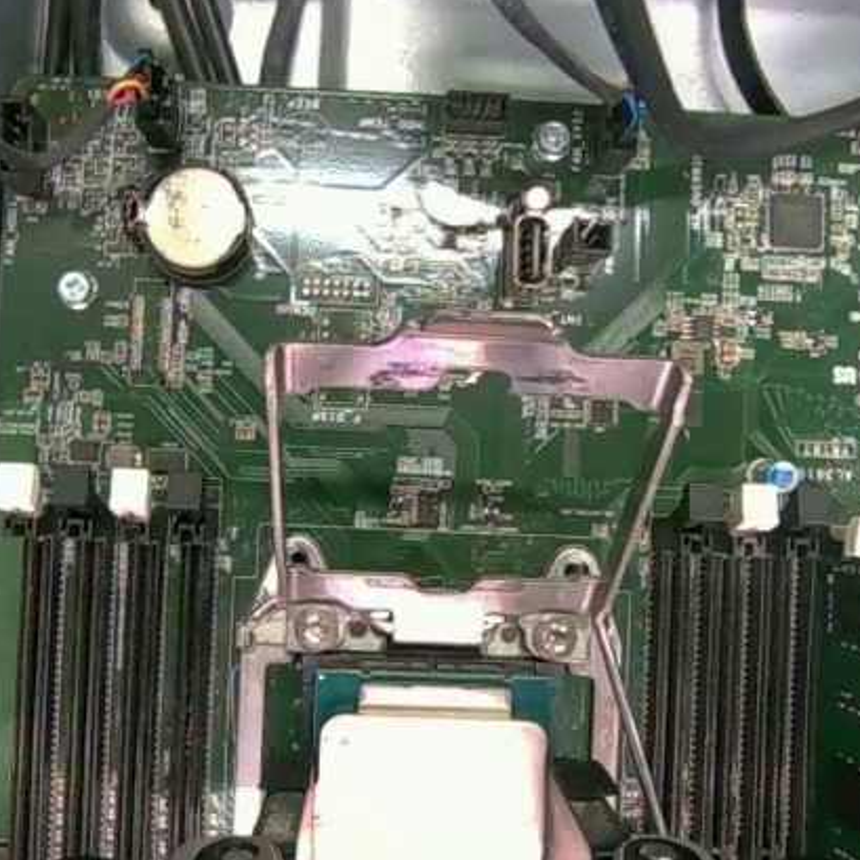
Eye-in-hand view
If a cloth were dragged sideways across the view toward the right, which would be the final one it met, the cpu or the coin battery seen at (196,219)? the cpu
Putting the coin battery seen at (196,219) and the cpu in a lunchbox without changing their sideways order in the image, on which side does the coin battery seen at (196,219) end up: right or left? left
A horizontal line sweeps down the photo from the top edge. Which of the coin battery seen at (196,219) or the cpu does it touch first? the coin battery
